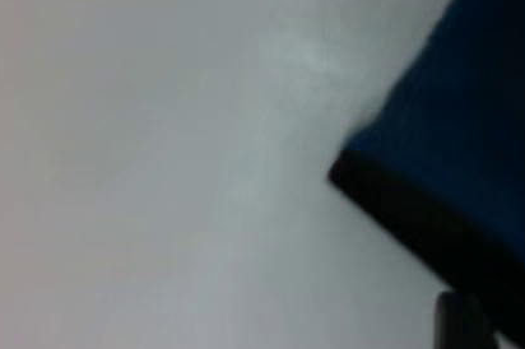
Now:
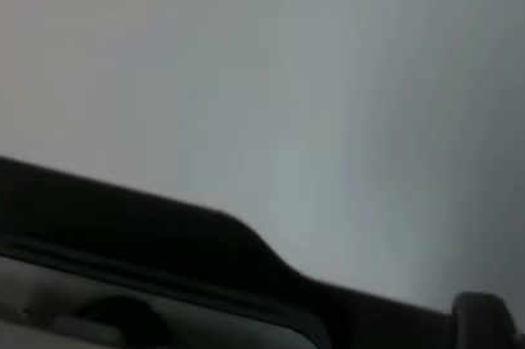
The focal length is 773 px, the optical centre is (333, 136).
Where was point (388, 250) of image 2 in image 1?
out of view
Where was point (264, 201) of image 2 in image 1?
out of view
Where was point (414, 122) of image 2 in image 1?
out of view
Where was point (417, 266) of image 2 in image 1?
out of view
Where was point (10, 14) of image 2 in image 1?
out of view
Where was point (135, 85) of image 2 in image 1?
out of view
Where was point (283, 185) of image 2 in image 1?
out of view
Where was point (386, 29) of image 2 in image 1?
out of view
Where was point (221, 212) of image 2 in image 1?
out of view
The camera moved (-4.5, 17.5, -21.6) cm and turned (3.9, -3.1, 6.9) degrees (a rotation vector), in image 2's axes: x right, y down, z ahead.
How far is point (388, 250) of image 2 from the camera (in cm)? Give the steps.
Match in image 1: out of view, so can't triangulate
Depth by eye ≈ 43.2 cm
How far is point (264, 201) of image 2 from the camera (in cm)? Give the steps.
Match in image 1: out of view, so can't triangulate
Depth by eye ≈ 43.2 cm
